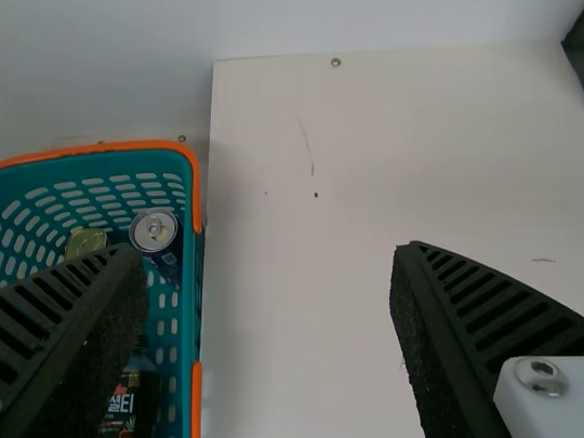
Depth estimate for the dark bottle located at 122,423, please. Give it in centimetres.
46.7
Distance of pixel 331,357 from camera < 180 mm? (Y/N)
N
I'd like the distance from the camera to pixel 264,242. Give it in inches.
18.6
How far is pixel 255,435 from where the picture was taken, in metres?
0.393
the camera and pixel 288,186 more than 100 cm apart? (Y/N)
N
